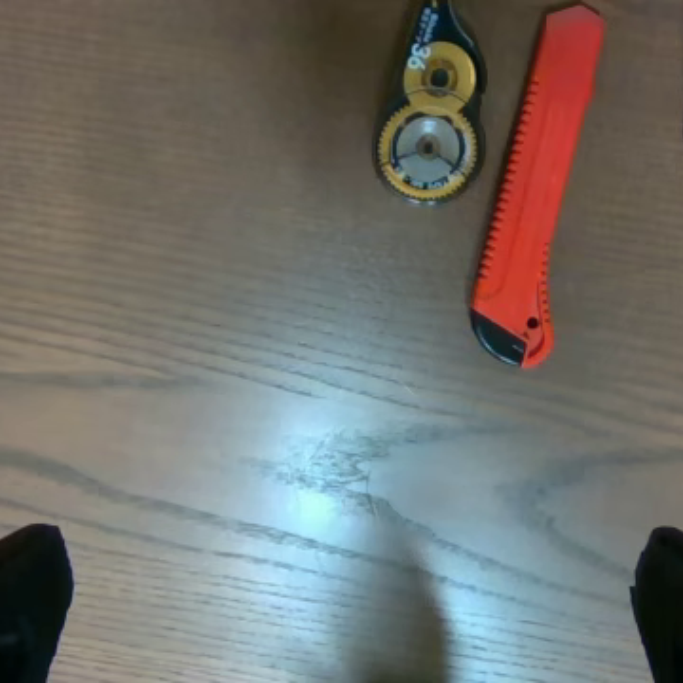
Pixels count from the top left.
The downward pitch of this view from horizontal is 79 deg.
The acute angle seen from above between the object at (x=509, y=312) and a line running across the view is 83 deg.
